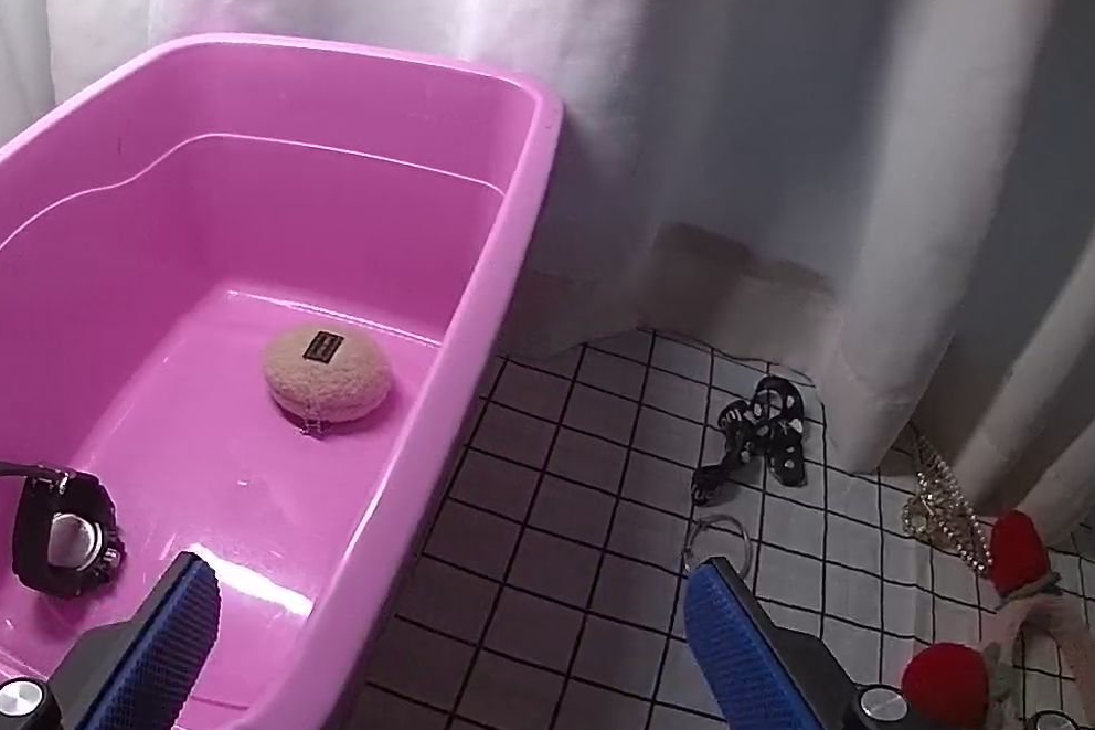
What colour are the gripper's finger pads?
Blue

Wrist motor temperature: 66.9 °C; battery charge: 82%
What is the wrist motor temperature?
66.9 °C

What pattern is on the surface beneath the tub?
It has a grid of dark lines on a pale background.

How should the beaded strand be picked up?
Gently, without snagging or pulling it

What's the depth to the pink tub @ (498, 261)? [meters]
0.222 metres

